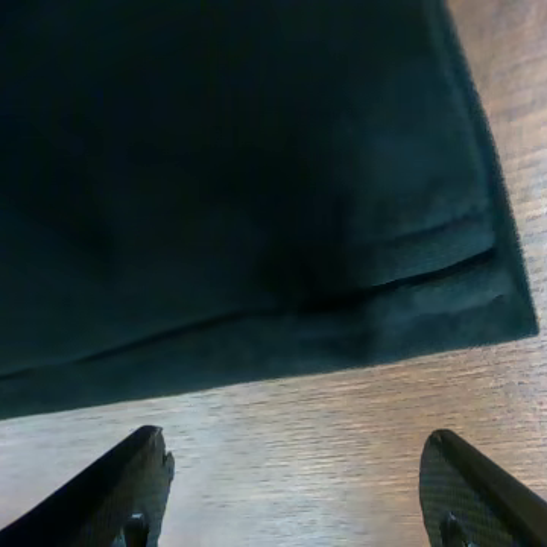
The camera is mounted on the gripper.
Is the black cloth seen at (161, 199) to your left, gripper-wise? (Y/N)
Y
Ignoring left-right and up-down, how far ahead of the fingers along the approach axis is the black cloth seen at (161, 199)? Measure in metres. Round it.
0.04 metres
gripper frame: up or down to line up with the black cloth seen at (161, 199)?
up
